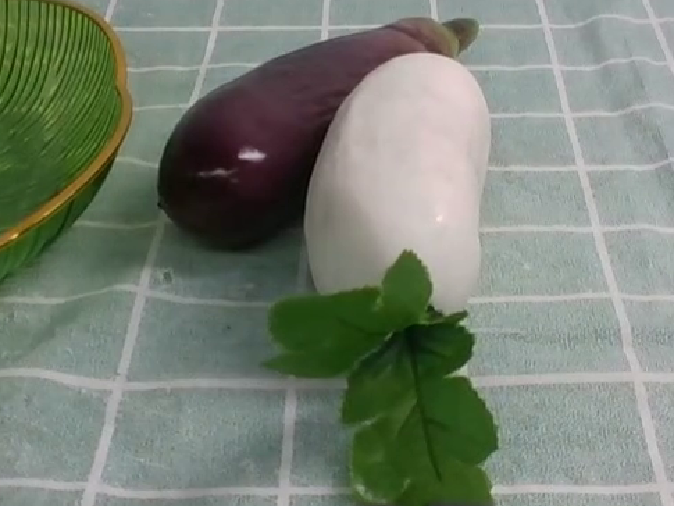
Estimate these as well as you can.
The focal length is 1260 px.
Q: closer one? pixel (x=74, y=131) / pixel (x=91, y=357)
A: pixel (x=91, y=357)
Q: closer one? pixel (x=102, y=72) / pixel (x=27, y=309)
A: pixel (x=27, y=309)
Q: What depth does the camera see pixel (x=46, y=224) at?
A: 0.368 metres
Q: Find the depth of pixel (x=557, y=339).
A: 0.364 metres
